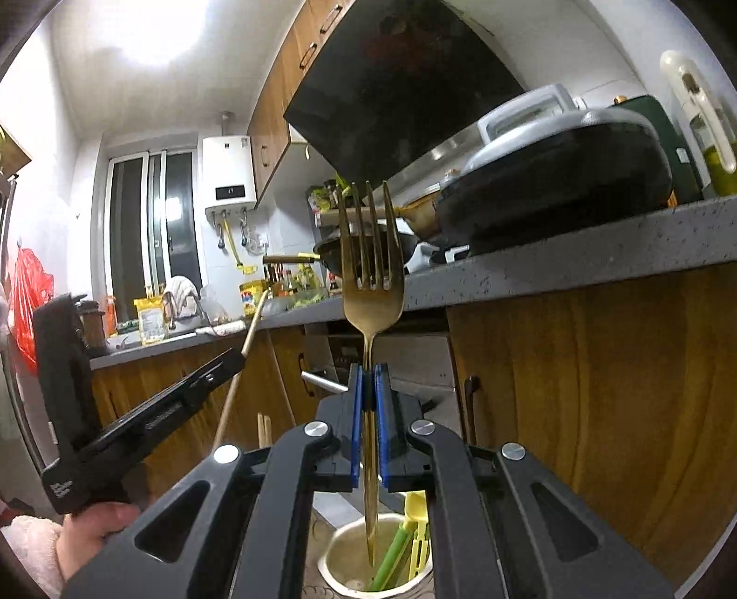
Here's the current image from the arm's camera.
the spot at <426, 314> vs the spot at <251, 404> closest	spot at <426, 314>
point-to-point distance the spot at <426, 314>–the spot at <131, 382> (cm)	123.3
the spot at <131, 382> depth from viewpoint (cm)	87.8
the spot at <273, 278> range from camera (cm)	162.4
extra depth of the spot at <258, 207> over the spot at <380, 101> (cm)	92.5
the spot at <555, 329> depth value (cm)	23.5
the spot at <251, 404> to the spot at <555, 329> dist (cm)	125.0
